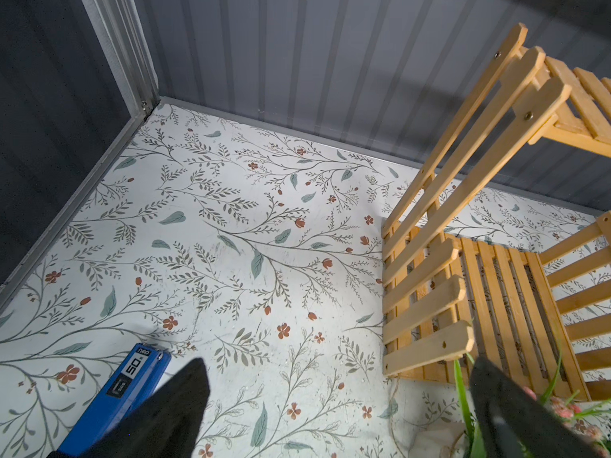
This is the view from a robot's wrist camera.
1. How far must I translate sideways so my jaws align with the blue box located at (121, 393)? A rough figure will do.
left: 19 centimeters
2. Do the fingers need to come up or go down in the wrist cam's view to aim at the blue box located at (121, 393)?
down
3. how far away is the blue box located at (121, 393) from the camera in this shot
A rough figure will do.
approximately 23 centimeters
